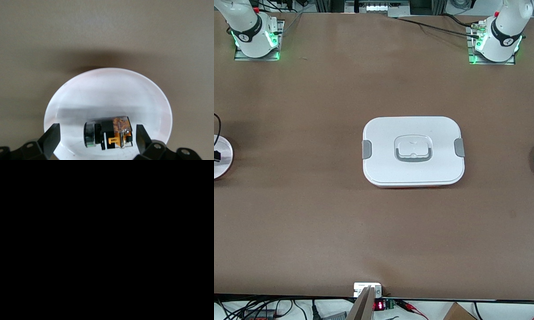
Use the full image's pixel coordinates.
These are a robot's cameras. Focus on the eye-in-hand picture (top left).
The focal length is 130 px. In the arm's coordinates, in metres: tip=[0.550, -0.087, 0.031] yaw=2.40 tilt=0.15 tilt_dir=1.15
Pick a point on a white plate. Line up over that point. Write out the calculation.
White plate: at (110, 86)
Going straight down, the gripper lands at: (99, 113)
Offset right in the picture ≈ 0.017 m
Offset up in the picture ≈ 0.044 m
Picture right, in the arm's axes = (cos(yaw), sin(yaw)) = (cos(2.40), sin(2.40)) = (-0.737, 0.675)
Picture up, in the arm's axes = (-sin(yaw), cos(yaw)) = (-0.675, -0.737)
Move = offset right × picture right + offset up × picture up = 0.017 × (-0.737, 0.675) + 0.044 × (-0.675, -0.737) = (-0.042, -0.021) m
Target = tip + move = (0.550, -0.087) + (-0.042, -0.021) = (0.508, -0.108) m
Distance to move = √((-0.042)² + (-0.021)²) = 0.047 m
Lined up to begin with (within 0.02 m)? 0.047 ≥ 0.02, so no
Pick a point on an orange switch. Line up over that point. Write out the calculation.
Orange switch: at (108, 135)
Going straight down, the gripper lands at: (99, 113)
Offset right in the picture ≈ 0.013 m
Offset up in the picture ≈ -0.015 m
Picture right, in the arm's axes = (cos(yaw), sin(yaw)) = (cos(2.40), sin(2.40)) = (-0.737, 0.675)
Picture up, in the arm's axes = (-sin(yaw), cos(yaw)) = (-0.675, -0.737)
Move = offset right × picture right + offset up × picture up = 0.013 × (-0.737, 0.675) + (-0.015) × (-0.675, -0.737) = (0.001, 0.020) m
Target = tip + move = (0.550, -0.087) + (0.001, 0.020) = (0.551, -0.067) m
Distance to move = √(0.001² + 0.020²) = 0.02002 m
Lined up to begin with (within 0.02 m)? 0.02002 ≥ 0.02, so no
